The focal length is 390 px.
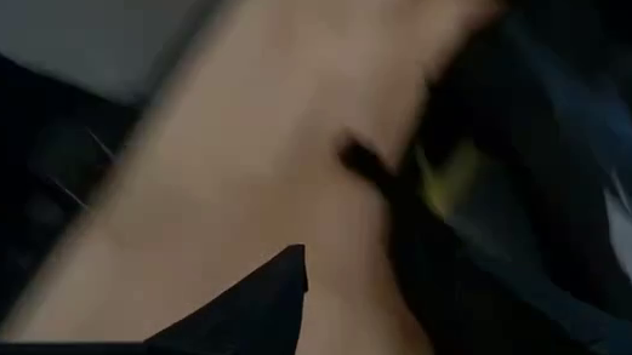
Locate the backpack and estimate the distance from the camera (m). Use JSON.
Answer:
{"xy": [556, 189], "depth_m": 0.205}

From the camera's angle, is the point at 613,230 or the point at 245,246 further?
the point at 245,246

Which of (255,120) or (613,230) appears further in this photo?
(255,120)

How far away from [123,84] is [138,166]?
0.093 meters

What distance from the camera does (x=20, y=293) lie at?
0.845ft

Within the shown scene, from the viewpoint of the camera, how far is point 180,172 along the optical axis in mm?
330

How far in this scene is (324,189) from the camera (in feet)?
1.096

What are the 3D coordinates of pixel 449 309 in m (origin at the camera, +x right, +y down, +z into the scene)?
(0.087, 0.087, 0.250)

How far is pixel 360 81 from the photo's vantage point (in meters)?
0.398

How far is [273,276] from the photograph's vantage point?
8.0 cm

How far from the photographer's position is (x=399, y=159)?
1.157ft

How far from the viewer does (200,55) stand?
1.304ft

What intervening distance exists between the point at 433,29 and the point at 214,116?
0.267 metres

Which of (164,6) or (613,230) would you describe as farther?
(164,6)

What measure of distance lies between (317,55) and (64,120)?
23.5 centimetres

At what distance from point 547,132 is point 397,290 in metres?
0.154

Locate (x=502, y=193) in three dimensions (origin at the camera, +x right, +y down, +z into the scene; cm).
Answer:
(14.4, 1.2, 29.4)

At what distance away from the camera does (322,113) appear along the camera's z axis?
374 millimetres
